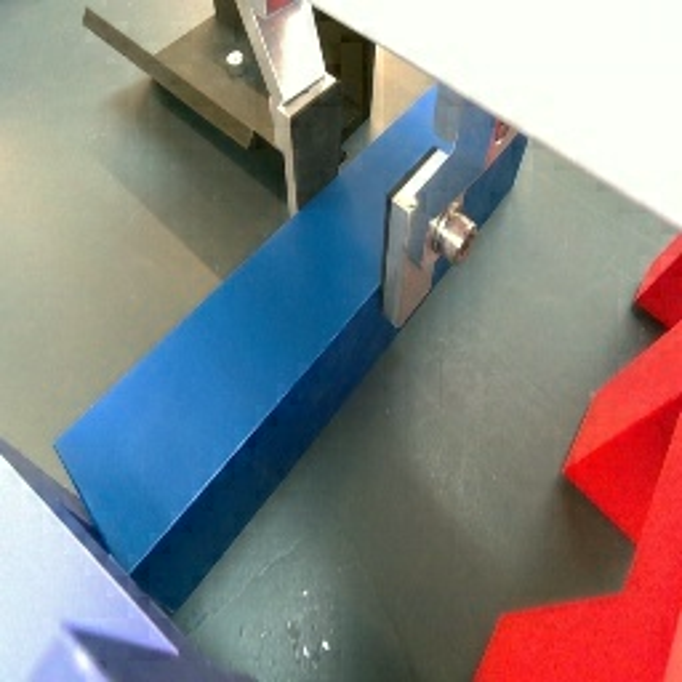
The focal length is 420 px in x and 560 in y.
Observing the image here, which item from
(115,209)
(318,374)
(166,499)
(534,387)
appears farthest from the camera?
(115,209)

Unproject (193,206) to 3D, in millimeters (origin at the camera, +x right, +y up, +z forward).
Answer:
(-67, 48, 197)

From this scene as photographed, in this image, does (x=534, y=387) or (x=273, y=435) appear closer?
(x=273, y=435)

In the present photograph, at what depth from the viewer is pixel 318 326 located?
0.396 ft

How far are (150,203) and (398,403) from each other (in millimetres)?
137

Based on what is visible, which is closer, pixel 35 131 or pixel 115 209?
pixel 115 209

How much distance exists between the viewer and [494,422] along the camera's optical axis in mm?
150

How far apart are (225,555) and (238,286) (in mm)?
64

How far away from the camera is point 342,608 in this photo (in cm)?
12.5

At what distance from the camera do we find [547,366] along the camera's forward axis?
6.28 inches

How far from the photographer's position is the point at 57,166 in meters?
0.21

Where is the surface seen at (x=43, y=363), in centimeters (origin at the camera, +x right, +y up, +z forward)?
(-11.3, -0.7, 16.1)

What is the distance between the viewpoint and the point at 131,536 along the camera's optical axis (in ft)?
0.31

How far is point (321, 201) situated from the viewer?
0.473 feet

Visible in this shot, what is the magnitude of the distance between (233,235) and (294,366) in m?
0.09

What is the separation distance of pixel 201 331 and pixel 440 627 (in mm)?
96

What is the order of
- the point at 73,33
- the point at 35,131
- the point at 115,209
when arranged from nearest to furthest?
1. the point at 115,209
2. the point at 35,131
3. the point at 73,33

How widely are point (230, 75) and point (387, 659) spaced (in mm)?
224

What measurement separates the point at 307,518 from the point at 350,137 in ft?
0.49

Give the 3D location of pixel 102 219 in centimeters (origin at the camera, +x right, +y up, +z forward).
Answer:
(-10.9, 4.3, 19.4)

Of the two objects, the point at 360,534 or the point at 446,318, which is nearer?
the point at 360,534

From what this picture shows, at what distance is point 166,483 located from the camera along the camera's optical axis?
100 millimetres

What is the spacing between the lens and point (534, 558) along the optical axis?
0.427 feet
